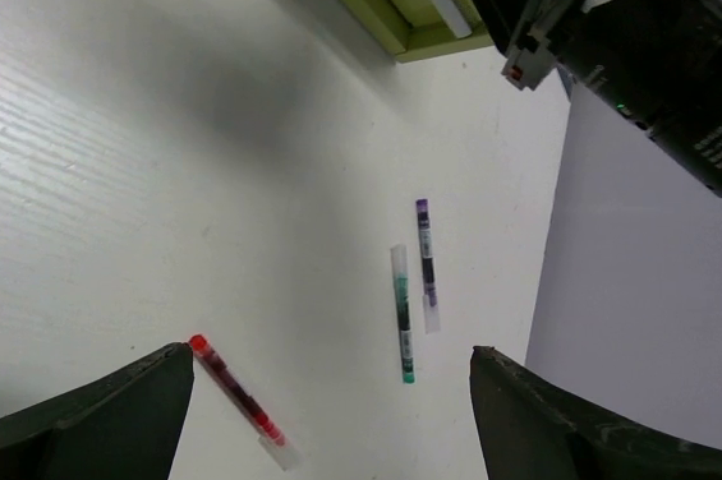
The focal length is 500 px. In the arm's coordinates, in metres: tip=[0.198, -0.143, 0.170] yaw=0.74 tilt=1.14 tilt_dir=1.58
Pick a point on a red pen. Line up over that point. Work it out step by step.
Red pen: at (272, 438)
Spot straight below the gripper: (66, 307)
Gap right in the image ~ 0.132 m
Gap up in the image ~ -0.111 m
Image right, in the arm's axes = (cos(yaw), sin(yaw)) = (cos(0.74), sin(0.74)) = (0.738, 0.674)
Image up, in the arm's axes = (-sin(yaw), cos(yaw)) = (-0.674, 0.738)
Move = gap right * image right + gap up * image up = 0.132 * (0.738, 0.674) + (-0.111) * (-0.674, 0.738) = (0.172, 0.007) m
Target = tip + move = (0.198, -0.143) + (0.172, 0.007) = (0.370, -0.136) m
Distance to move = sqrt(0.172**2 + 0.007**2) = 0.172 m
Lined up before the move (within 0.02 m)? 0.172 >= 0.02, so no
